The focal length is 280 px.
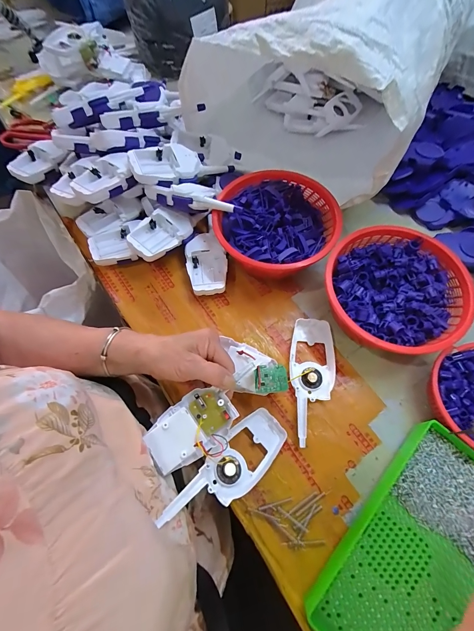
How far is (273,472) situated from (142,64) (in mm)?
824

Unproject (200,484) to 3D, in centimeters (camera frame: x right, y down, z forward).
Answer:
(-3.8, 17.6, 29.5)

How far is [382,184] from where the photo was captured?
1.323 ft

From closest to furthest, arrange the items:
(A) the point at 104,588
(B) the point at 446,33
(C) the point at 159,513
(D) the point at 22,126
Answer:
(A) the point at 104,588 → (C) the point at 159,513 → (B) the point at 446,33 → (D) the point at 22,126

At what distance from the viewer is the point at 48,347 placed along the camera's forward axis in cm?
33.3

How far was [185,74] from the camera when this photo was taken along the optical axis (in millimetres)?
440

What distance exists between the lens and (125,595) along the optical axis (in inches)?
7.15

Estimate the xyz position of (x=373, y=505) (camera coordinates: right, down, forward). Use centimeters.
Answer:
(14.7, 20.4, 30.6)

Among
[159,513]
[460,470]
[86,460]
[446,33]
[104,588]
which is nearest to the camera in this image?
[104,588]

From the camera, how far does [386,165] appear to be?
0.38 metres

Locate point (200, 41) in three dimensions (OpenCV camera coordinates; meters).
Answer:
(-0.049, -0.365, 0.379)

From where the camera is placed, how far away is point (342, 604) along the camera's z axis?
0.29 meters

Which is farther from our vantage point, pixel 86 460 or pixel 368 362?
pixel 368 362

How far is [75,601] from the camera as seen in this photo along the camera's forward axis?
167mm

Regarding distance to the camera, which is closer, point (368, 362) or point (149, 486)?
point (149, 486)

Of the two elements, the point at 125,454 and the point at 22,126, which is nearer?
the point at 125,454

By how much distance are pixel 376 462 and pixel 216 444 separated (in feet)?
0.66

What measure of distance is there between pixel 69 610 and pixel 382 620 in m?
0.30

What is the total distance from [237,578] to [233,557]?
0.077 feet

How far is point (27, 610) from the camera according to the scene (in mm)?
155

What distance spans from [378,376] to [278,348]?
144 millimetres

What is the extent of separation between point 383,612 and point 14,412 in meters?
0.40

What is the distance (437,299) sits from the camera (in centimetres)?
38.0
